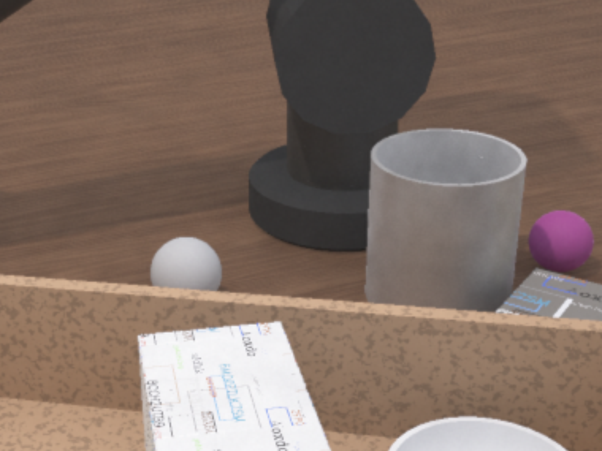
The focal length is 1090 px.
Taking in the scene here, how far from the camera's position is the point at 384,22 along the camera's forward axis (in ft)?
2.285

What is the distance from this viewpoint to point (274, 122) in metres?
0.983

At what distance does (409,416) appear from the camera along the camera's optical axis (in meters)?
0.556

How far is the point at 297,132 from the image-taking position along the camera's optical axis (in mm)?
761

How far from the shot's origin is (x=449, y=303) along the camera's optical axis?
0.656m

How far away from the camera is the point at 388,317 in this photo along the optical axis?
533 millimetres

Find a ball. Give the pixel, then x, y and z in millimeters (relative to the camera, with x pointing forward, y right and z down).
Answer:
(186, 266), at (657, -69, 25)
